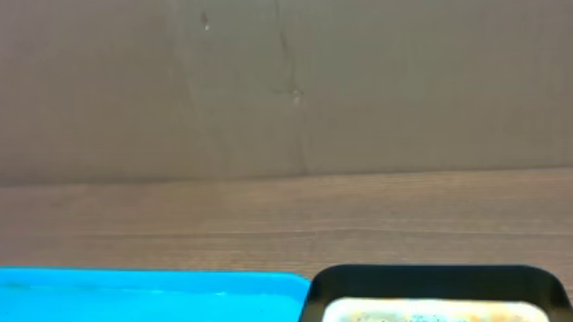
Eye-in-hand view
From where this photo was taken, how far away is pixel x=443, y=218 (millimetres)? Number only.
490
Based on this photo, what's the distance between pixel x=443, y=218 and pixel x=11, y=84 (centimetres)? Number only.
67.4
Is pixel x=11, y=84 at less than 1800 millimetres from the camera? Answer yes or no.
Yes.
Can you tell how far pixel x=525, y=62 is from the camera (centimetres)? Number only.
52.0
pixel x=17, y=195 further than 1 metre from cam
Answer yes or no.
No.
